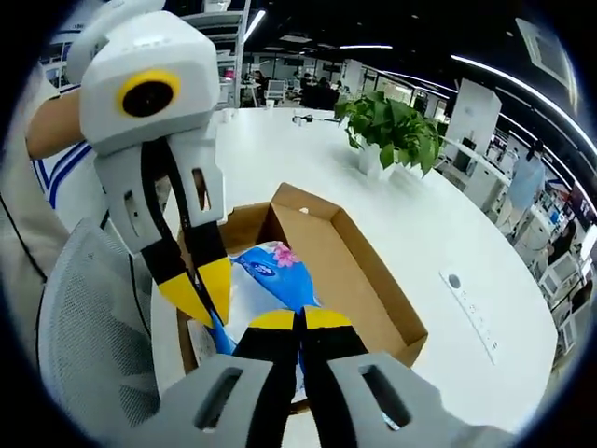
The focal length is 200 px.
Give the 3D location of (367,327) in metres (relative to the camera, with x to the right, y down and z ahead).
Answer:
(0.091, 0.145, 0.227)

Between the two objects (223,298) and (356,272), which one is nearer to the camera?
(223,298)

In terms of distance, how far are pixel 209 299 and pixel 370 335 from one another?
0.21m

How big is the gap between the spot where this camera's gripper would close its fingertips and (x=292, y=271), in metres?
0.04

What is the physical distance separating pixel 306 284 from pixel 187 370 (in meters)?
0.15

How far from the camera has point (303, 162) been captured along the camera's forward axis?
65.2 centimetres

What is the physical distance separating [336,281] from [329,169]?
0.46 meters

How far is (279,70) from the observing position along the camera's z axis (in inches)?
198.51

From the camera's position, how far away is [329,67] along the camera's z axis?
197.65 inches

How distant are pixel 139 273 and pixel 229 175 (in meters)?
0.38

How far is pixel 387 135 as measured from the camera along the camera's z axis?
0.49 meters

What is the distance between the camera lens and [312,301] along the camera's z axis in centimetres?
13.8

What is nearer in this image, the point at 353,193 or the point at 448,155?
the point at 353,193

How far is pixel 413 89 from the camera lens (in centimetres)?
442.4

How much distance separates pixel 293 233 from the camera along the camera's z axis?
11.27 inches

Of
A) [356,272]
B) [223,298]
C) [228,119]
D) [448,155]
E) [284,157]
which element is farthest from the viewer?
[448,155]

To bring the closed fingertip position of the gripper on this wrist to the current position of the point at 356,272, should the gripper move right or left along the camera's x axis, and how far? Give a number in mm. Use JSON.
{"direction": "right", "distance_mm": 87}

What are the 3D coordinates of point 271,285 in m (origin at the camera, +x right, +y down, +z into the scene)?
(-0.021, 0.049, 0.141)

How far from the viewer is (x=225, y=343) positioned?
0.339 feet

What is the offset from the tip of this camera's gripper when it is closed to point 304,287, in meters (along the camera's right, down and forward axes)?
(-0.007, -0.002, 0.022)

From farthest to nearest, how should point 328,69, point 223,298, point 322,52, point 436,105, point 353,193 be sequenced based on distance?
1. point 328,69
2. point 322,52
3. point 436,105
4. point 353,193
5. point 223,298

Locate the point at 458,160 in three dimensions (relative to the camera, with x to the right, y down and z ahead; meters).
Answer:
(3.595, -1.362, 3.217)

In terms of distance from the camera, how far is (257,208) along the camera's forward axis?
31.5cm

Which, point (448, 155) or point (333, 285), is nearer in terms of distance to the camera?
point (333, 285)

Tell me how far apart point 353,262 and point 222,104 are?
2194 mm

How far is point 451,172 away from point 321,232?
4481mm

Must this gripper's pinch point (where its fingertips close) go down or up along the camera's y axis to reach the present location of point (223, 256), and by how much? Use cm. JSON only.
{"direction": "up", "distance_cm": 3.4}
